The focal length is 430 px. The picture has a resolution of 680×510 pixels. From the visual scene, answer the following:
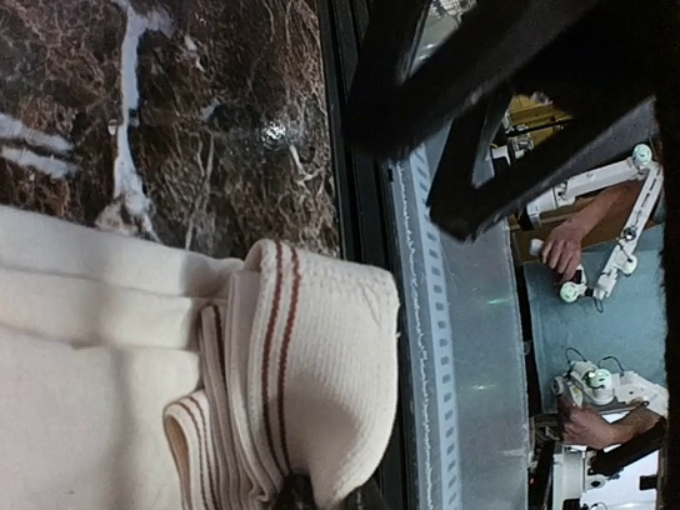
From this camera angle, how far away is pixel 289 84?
158 millimetres

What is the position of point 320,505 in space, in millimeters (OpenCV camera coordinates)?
(-3, 50, 76)

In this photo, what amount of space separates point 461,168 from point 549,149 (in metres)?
0.024

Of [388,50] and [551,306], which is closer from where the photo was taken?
[388,50]

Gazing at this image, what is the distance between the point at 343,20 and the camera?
0.725ft

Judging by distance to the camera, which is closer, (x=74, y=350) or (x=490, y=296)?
(x=74, y=350)

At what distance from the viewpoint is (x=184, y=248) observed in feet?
0.329

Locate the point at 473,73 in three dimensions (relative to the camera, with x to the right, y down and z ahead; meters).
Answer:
(0.025, -0.033, 0.071)

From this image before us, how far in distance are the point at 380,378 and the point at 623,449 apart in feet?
3.010

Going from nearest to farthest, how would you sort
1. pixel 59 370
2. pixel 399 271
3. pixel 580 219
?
1. pixel 59 370
2. pixel 399 271
3. pixel 580 219

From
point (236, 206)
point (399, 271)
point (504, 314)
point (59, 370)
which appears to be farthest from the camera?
point (504, 314)

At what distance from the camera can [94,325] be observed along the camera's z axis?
0.224ft

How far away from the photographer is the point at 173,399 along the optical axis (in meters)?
0.081

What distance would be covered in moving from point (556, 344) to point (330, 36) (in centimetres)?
85.8

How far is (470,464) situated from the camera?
10.65 inches

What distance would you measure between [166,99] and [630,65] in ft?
0.399

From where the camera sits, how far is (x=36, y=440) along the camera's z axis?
0.054 m

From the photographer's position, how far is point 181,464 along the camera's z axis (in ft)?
0.258

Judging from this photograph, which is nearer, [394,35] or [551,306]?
[394,35]

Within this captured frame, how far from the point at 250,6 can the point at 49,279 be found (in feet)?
0.427

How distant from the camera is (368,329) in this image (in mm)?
91

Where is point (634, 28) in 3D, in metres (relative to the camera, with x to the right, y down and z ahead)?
(0.072, -0.055, 0.077)

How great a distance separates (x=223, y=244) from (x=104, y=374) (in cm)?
5.2
